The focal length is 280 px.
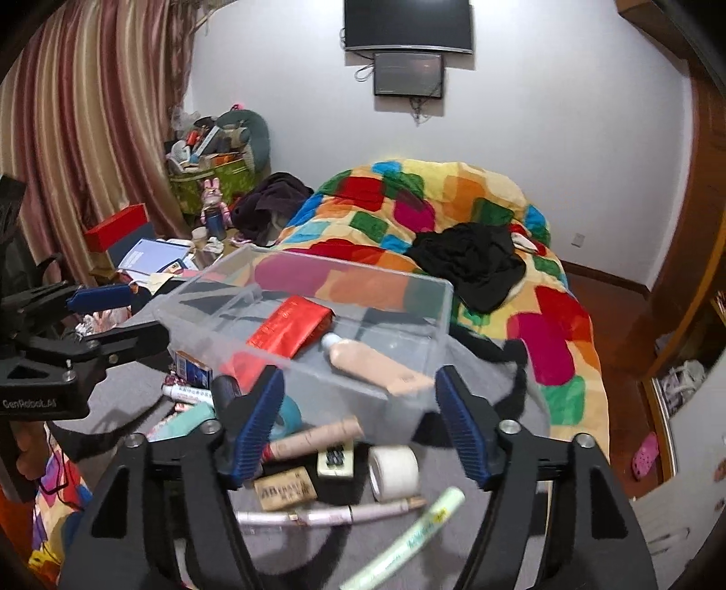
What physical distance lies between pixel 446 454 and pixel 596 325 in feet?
5.188

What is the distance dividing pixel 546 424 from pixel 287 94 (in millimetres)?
2023

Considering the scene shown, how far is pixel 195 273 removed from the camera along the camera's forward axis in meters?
0.762

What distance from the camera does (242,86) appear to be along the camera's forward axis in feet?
4.698

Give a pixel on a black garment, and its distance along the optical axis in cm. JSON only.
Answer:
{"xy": [472, 263], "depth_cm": 62.8}

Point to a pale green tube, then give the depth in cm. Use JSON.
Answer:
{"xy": [409, 536], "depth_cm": 12.9}

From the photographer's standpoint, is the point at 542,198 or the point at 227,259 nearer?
the point at 227,259

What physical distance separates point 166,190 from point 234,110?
2.454ft

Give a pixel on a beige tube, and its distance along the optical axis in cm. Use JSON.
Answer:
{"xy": [372, 363], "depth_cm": 20.3}

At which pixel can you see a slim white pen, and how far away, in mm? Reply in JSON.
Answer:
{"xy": [331, 515], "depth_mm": 141}

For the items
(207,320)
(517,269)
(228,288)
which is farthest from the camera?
(517,269)

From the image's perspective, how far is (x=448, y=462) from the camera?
186 millimetres

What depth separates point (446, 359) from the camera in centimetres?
27.7

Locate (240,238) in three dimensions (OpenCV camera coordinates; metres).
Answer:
(-0.482, -0.258, 1.073)

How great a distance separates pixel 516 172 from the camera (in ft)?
4.480

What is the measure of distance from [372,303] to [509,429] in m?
0.255

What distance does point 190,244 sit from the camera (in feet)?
3.214

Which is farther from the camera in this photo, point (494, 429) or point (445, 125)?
point (445, 125)

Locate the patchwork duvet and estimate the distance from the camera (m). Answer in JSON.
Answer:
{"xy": [454, 200], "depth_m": 0.799}

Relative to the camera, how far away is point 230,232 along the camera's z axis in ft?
3.919

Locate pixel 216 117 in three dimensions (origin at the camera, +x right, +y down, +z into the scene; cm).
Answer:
(-106.1, -138.6, 158.6)

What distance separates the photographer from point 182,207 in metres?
1.664

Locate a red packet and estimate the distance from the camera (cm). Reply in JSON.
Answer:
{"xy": [291, 329], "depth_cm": 28.6}
